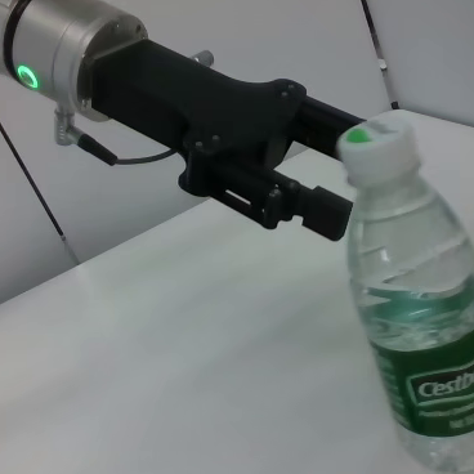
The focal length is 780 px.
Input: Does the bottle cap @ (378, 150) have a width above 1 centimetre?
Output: Yes
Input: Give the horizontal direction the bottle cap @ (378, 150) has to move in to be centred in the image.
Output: Left
